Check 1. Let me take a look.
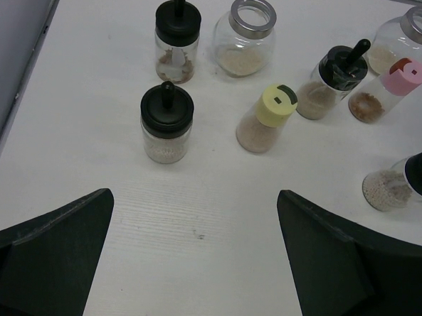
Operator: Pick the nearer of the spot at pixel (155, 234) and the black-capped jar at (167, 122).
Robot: I'd say the black-capped jar at (167, 122).
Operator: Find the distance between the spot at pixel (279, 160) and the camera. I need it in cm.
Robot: It's about 43.5 cm away.
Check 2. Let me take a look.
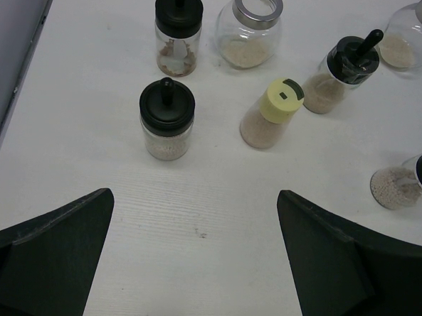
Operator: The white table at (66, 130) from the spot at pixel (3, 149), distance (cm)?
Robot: Roughly 8.3 cm in a straight line.
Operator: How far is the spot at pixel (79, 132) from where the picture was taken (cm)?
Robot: Depth: 38.9 cm.
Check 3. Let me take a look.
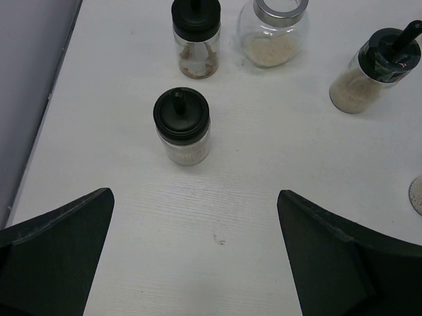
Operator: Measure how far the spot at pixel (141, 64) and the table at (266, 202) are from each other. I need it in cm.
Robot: Close to 28.6 cm.
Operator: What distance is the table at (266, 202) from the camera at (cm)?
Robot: Its depth is about 37.9 cm.
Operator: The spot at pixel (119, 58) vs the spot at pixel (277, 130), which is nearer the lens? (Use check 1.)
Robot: That would be the spot at pixel (277, 130).
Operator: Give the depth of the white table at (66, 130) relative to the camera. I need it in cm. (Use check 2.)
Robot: The camera is 38.7 cm from the white table at (66, 130).
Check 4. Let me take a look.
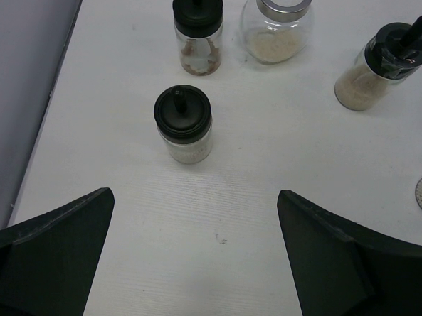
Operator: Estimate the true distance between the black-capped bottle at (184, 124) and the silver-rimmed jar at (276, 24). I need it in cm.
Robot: Approximately 18.6 cm.
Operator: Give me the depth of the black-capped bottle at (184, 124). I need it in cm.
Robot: Roughly 28.9 cm.
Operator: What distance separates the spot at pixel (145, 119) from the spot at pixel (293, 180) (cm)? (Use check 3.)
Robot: Just about 23.2 cm.
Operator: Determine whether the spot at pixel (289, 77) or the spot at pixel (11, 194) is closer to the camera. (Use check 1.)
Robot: Should be the spot at pixel (11, 194).
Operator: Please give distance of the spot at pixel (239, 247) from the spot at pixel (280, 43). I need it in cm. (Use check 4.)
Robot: approx 28.1 cm
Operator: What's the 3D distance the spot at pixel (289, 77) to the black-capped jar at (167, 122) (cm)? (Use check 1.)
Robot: I'd say 28.7 cm.
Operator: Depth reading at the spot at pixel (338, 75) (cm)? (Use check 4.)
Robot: The camera is 42.7 cm from the spot at pixel (338, 75).
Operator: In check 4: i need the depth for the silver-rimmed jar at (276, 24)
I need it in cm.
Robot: That's 35.4 cm.
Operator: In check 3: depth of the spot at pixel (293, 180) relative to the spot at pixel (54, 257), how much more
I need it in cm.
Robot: Close to 29.7 cm.
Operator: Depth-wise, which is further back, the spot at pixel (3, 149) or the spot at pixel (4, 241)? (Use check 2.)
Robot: The spot at pixel (3, 149) lies farther out.
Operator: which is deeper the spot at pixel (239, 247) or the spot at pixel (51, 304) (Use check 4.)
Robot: My answer is the spot at pixel (239, 247).
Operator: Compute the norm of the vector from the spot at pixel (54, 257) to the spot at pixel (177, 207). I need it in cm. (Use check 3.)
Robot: About 28.7 cm, straight-line.
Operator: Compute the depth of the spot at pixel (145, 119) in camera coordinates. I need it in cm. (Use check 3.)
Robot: The depth is 41.4 cm.
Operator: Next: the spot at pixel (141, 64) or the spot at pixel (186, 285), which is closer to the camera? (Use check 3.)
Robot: It looks like the spot at pixel (186, 285) is nearer.
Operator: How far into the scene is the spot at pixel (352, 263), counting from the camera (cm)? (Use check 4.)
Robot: Roughly 7.5 cm.
